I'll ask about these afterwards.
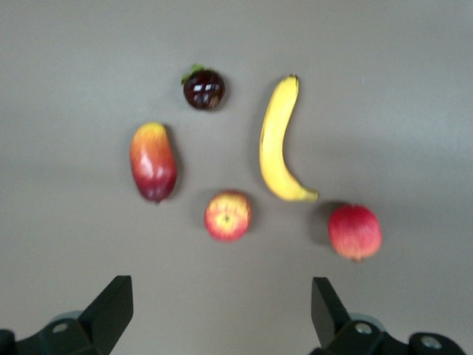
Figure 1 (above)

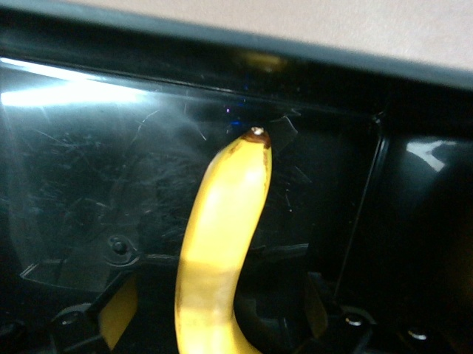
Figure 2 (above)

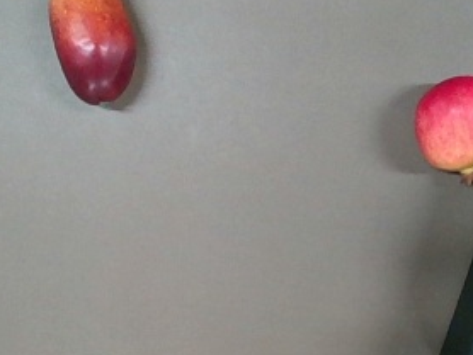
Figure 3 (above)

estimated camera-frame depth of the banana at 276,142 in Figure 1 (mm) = 443
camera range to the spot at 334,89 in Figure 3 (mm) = 598
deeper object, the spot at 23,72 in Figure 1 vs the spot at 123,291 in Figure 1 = spot at 23,72 in Figure 1
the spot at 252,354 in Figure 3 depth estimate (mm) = 618
